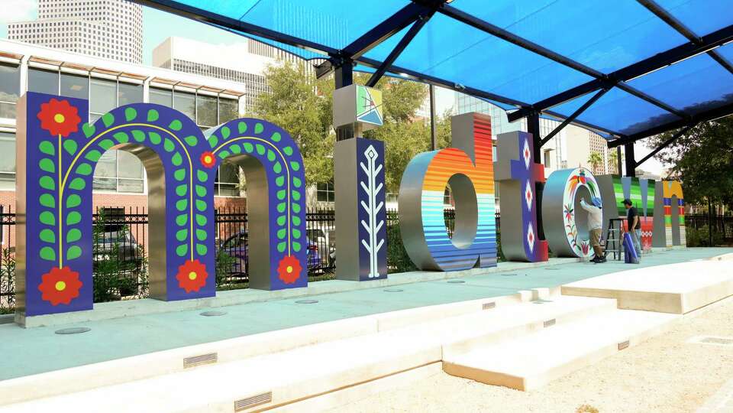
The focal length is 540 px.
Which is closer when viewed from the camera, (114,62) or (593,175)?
(593,175)

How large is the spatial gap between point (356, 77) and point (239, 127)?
2394 centimetres

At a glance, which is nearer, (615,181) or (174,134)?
(174,134)

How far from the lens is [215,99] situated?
31.1 meters

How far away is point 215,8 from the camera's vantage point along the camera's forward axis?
8.66m

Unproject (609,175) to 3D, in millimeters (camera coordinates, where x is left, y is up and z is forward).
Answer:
(-7873, 1001, 17547)

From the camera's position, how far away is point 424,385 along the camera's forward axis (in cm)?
493

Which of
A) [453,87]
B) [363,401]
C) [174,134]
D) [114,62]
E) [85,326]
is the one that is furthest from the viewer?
[114,62]

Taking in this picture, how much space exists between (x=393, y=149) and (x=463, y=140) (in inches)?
636

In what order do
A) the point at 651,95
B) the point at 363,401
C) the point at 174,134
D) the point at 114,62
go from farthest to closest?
the point at 114,62 → the point at 651,95 → the point at 174,134 → the point at 363,401

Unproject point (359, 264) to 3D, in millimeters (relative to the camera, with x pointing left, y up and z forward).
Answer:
(135, -1072, 10078)

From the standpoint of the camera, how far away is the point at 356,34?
1020cm

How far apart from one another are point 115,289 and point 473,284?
6.48 metres

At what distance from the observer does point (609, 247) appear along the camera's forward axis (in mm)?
17156

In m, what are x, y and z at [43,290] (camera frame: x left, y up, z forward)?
(3.94, -1.02, 6.62)

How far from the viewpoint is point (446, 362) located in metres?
5.30

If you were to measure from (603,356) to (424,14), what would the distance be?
642cm

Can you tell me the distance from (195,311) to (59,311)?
165cm

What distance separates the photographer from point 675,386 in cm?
478

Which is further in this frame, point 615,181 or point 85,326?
point 615,181

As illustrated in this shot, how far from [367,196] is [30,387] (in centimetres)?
695

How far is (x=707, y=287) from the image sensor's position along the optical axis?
8.93m

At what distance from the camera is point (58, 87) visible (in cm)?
2641
